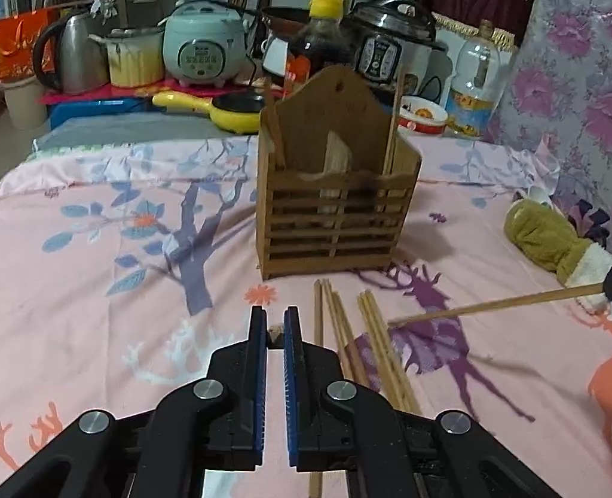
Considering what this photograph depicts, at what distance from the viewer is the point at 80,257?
340 mm

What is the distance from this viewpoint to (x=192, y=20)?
725mm

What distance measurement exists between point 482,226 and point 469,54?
0.454 meters

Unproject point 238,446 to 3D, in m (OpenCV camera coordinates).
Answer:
(-0.012, 0.038, 0.063)

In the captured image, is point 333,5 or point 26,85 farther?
point 26,85

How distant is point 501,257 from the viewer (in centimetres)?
44.0

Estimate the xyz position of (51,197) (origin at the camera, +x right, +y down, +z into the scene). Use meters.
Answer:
(-0.351, -0.066, 0.416)

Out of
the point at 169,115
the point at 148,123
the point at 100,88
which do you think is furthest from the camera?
the point at 100,88

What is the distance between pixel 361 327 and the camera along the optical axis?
0.333 metres

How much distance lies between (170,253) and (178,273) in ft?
0.085

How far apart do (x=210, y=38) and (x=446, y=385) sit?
2.738 ft

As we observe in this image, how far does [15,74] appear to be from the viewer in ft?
4.133

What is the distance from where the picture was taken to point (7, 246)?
330 millimetres

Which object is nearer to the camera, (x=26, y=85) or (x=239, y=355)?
(x=239, y=355)

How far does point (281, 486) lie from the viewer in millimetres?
211

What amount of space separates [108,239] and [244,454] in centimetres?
37.3

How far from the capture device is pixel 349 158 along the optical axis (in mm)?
309
